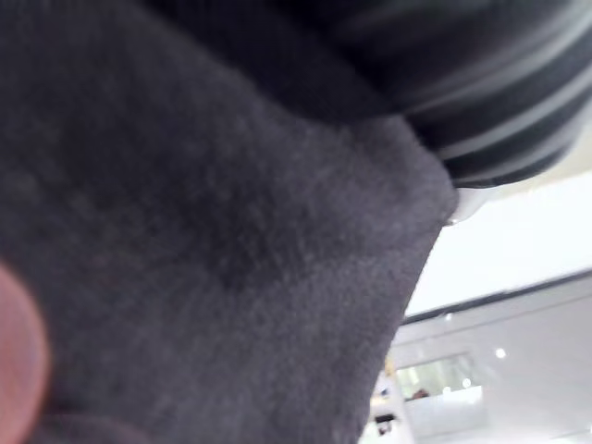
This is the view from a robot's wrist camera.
| which farther the surface at (398, 240) or the surface at (16, 92) | surface at (398, 240) |
| measured distance the surface at (273, 237) to the surface at (333, 317) (cm) | 3 |
| the surface at (259, 78) depth value (cm) | 6 |
| camera depth of the surface at (502, 135) (cm) | 6 |
| the surface at (273, 237) z distance from camera (cm) | 7 |
